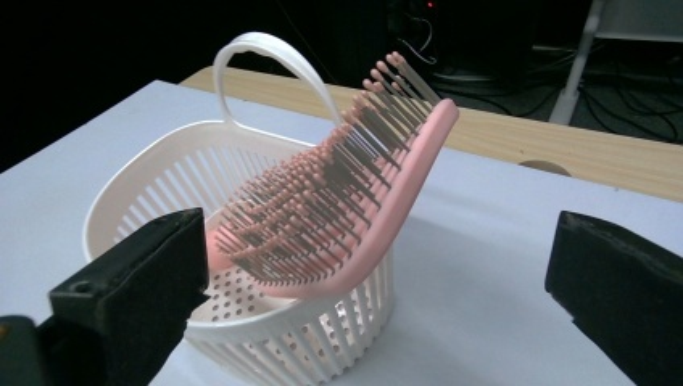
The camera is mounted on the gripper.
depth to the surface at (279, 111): 411 mm
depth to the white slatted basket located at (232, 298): 242 mm
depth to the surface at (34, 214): 356 mm
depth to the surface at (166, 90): 504 mm
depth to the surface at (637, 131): 1273 mm
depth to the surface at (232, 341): 139 mm
